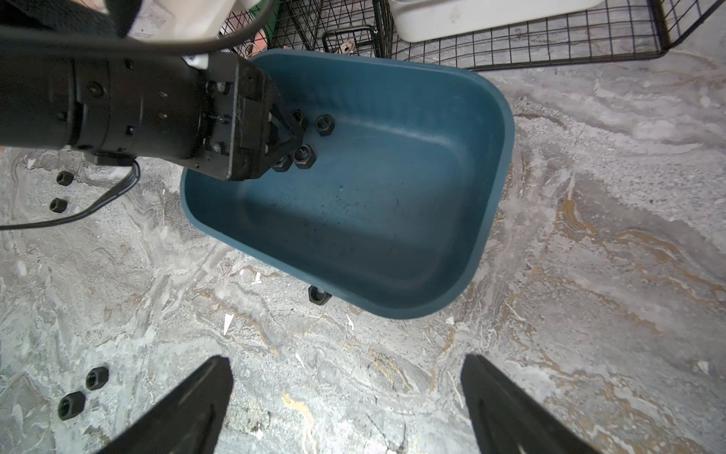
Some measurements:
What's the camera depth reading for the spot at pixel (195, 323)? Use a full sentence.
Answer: Relative to the camera, the spot at pixel (195, 323) sits at a depth of 26.1 centimeters.
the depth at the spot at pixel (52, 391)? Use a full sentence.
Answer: The spot at pixel (52, 391) is at a depth of 29.1 centimeters.
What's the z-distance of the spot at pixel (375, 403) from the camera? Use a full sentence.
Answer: The spot at pixel (375, 403) sits 19.9 centimeters from the camera.
